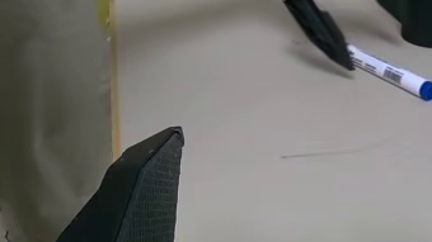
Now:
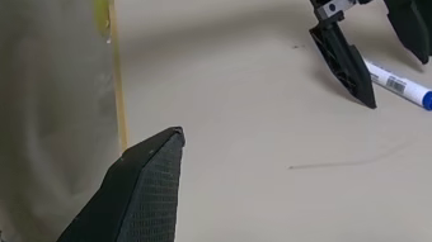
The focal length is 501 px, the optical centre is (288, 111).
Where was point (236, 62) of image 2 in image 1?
[233, 55]
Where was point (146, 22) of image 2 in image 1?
[145, 17]
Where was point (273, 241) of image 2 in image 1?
[263, 228]
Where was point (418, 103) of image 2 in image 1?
[415, 93]
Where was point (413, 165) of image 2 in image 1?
[408, 153]
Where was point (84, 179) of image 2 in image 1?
[90, 180]
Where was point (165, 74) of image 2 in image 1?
[162, 67]
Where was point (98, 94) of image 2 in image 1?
[103, 95]
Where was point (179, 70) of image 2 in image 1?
[176, 63]
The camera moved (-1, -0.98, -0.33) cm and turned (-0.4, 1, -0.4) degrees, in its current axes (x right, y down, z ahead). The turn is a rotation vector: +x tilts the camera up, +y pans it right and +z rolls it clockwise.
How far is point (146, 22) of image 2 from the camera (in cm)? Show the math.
In image 1: (145, 17)
Lens distortion: small
With the camera's turn undone = (145, 17) rotated by (0.4, -1, 0.4) degrees = (136, 12)
Disparity in x = 136 - 146 = -10 px
Pixels from centre = 136 - 288 = -152 px
Depth = (focal length * move right - pixels from centre * move ahead) / disparity = (501 * (-1) - (-152) * (-0.33)) / (-10) = (-501 - 50.16) / (-10) = -551.16 / (-10) = 55.1 cm
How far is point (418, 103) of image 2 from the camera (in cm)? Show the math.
In image 1: (415, 93)
Lens distortion: small
With the camera's turn undone = (415, 93) rotated by (0.4, -1, 0.4) degrees = (406, 90)
Disparity in y = 90 - 103 = -13 px
Pixels from centre = 90 - 111 = -21 px
Depth = (focal length * move down - pixels from centre * move ahead) / disparity = (501 * (-0.98) - (-21) * (-0.33)) / (-13) = (-490.98 - 6.93) / (-13) = -497.91 / (-13) = 38.3 cm
